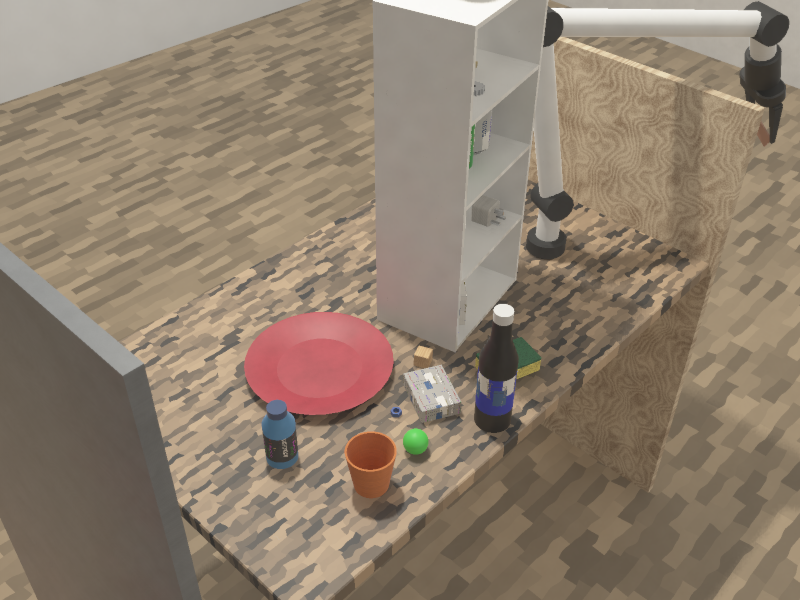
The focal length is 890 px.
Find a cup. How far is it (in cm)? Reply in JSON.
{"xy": [370, 457], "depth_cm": 134.4}
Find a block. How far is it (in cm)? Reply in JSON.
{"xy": [423, 357], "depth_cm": 151.9}
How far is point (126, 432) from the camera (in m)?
0.78
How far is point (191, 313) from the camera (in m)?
1.64
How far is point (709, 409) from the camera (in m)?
2.43
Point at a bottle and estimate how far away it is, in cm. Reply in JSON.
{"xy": [497, 374], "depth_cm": 133.9}
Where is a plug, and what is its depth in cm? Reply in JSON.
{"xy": [486, 211], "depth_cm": 157.0}
